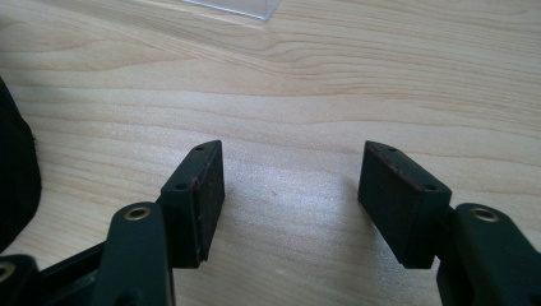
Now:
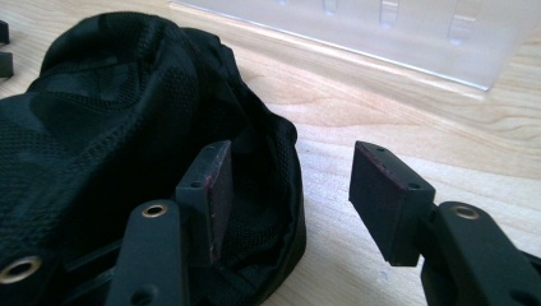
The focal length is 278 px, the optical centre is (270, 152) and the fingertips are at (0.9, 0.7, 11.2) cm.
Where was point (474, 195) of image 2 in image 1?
[239, 119]
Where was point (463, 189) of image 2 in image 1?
[230, 115]
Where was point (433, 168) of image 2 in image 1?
[202, 99]
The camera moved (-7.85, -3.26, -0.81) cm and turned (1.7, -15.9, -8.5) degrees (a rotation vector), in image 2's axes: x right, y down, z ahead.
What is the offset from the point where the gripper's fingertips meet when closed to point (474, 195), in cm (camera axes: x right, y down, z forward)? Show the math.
Same point in image 1: (239, 119)
Lens distortion: small
Without the rotation = (239, 119) rotated by (-1.7, 15.9, 8.5) degrees = (321, 129)
Disparity in x = 321 - 474 = -153 px
Pixels from centre = 321 - 270 = 51 px
Depth = (focal length * move right - pixels from centre * move ahead) / disparity = (278 * (-7.85) - 51 * (-0.81)) / (-153) = (-2182.3 - (-41.31)) / (-153) = -2140.99 / (-153) = 14.0 cm
Right of the camera = (x - centre x) * depth / focal length = (474 - 270) * 14.0 / 278 = 10.3 cm
Down from the camera = (y - centre y) * depth / focal length = (195 - 152) * 14.0 / 278 = 2.2 cm
From the fingertips = (right, down, depth) - fingertips = (10.3, 2.2, 14.0) - (0.9, 0.7, 11.2) = (9.4, 1.5, 2.8) cm
Between the fingers? no
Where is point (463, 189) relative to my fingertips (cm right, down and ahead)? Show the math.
Same point in image 1: (230, 115)
Lens distortion: small
Without the rotation = (230, 115) rotated by (-1.7, 15.9, 8.5) degrees = (313, 124)
Disparity in x = 313 - 463 = -150 px
Pixels from centre = 313 - 270 = 43 px
Depth = (focal length * move right - pixels from centre * move ahead) / disparity = (278 * (-7.85) - 43 * (-0.81)) / (-150) = (-2182.3 - (-34.83)) / (-150) = -2147.47 / (-150) = 14.3 cm
Right of the camera ~ 10.1 cm
Down from the camera ~ 1.9 cm
From the fingertips = (right, down, depth) - fingertips = (10.1, 1.9, 14.3) - (0.9, 0.7, 11.2) = (9.2, 1.2, 3.1) cm
Between the fingers? no
